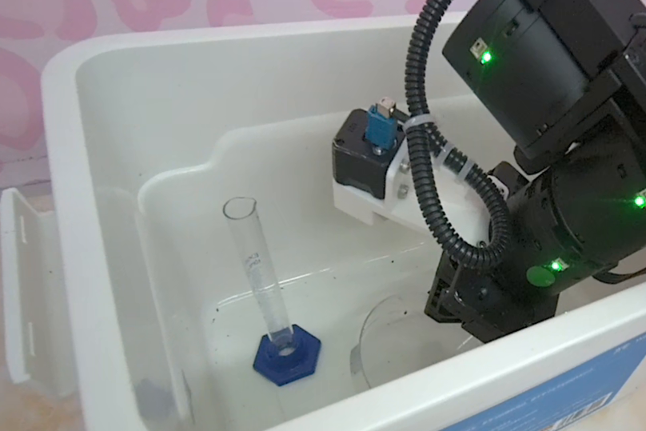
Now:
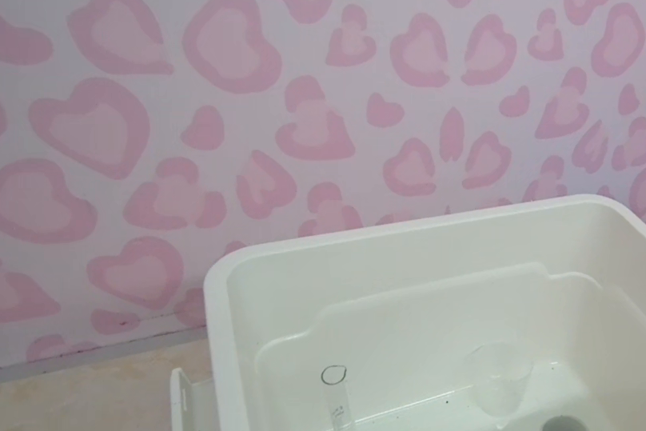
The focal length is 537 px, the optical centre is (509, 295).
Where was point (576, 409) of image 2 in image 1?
hidden
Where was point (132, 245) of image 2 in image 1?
out of view
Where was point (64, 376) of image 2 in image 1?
out of view
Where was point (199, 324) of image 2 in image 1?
hidden
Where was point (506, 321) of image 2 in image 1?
hidden
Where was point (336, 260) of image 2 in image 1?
[237, 65]
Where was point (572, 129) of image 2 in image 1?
out of view
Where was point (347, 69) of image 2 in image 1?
out of view
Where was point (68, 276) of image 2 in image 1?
out of view
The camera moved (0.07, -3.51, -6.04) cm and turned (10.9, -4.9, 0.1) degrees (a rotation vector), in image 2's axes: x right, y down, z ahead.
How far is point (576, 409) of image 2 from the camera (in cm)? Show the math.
In image 1: hidden, so can't triangulate
Estimated depth: about 51.2 cm
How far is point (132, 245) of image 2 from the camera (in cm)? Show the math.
In image 1: out of view, so can't triangulate
Estimated depth: about 48.0 cm
